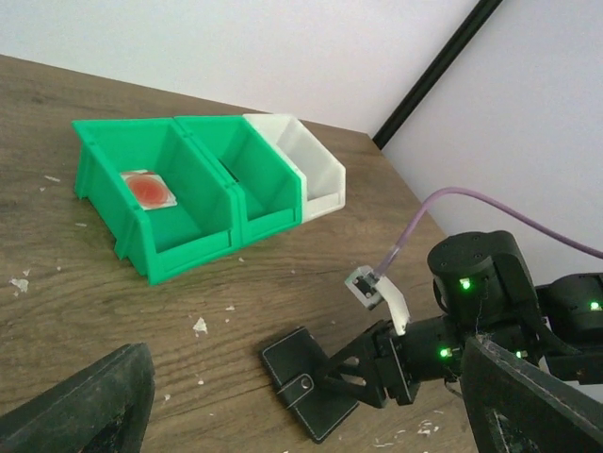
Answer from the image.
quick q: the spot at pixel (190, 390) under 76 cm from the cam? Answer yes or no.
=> yes
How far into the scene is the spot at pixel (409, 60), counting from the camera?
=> Its depth is about 84.3 cm.
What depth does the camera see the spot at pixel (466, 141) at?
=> 84.4 cm from the camera.
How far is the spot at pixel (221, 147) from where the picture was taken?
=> I'd say 55.7 cm.
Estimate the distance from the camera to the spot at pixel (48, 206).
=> It's 38.3 cm away.
